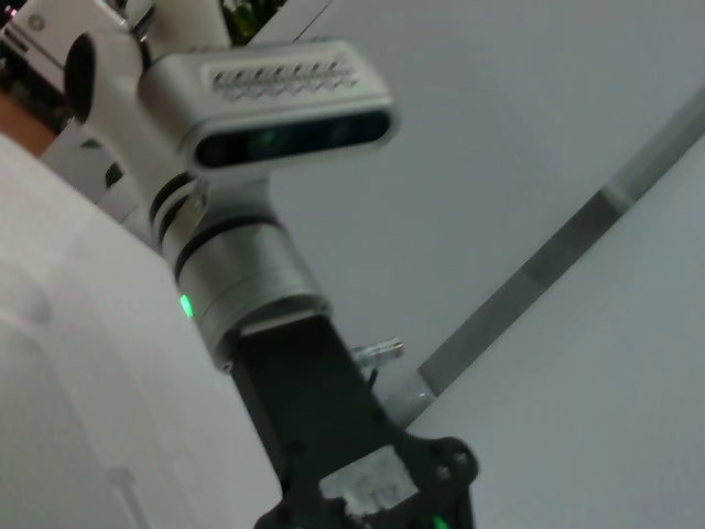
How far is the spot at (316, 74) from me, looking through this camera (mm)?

Approx. 298 millimeters.

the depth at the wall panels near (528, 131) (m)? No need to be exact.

Approx. 0.90 meters.

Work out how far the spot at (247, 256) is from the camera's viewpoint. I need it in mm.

Approx. 346 millimeters.

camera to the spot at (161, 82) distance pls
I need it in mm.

Approx. 280 millimeters.

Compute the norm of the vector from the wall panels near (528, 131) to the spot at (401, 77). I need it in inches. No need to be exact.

Approx. 7 inches.

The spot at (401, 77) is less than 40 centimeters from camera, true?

Nope.

